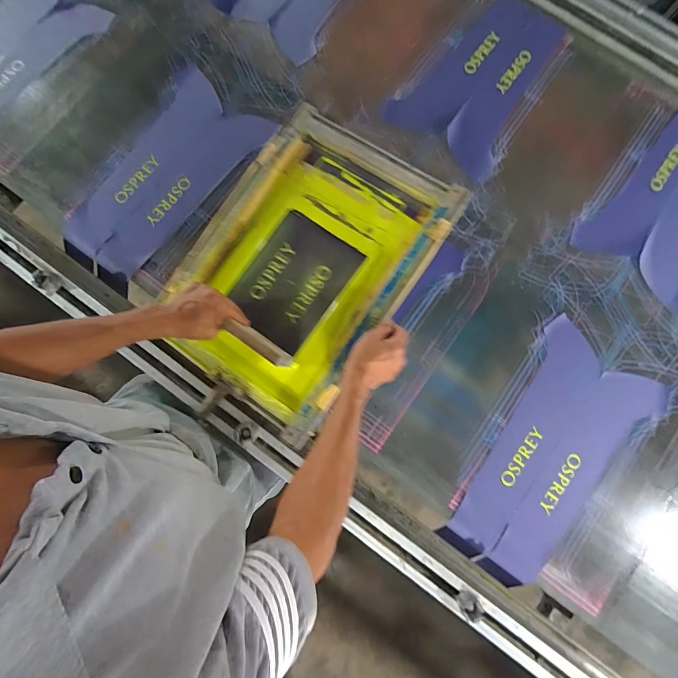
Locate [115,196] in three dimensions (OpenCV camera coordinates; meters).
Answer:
(-0.443, -0.283, 0.695)

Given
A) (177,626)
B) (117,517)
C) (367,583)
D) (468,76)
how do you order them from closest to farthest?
(177,626), (117,517), (468,76), (367,583)

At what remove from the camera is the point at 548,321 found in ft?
2.385

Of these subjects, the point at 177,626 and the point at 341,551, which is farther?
the point at 341,551

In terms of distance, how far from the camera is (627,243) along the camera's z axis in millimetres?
747

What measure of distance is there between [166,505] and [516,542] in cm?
66.2

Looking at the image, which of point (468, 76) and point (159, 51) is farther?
point (468, 76)

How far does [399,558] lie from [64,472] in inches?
23.09

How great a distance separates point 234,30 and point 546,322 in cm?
89.4

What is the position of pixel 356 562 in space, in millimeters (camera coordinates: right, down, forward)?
(62, 794, 1243)

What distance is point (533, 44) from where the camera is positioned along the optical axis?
0.813 meters

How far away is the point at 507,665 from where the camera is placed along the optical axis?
1.198m

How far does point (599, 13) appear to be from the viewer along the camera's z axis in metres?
0.827

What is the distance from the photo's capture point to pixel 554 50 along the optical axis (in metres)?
0.815

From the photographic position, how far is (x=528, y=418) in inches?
27.34

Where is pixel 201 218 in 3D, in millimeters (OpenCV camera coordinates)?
(-281, -247, 720)

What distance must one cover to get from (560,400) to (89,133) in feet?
3.576

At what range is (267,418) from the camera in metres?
0.631

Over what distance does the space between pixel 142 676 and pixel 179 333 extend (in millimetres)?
421

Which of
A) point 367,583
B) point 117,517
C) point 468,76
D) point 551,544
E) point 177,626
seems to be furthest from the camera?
point 367,583

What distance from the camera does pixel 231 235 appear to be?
0.681m

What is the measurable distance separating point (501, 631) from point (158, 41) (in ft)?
4.185

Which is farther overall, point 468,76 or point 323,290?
point 468,76
